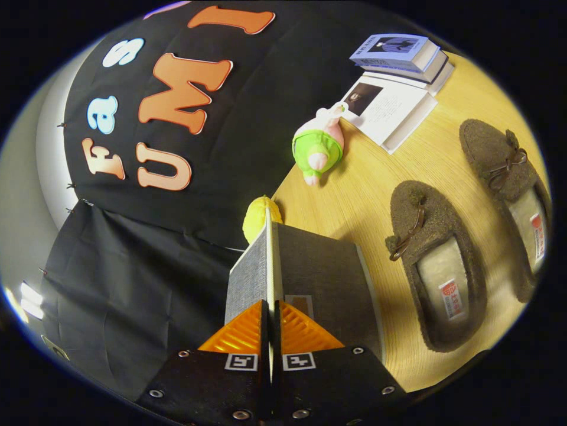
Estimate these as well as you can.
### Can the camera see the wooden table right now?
Yep

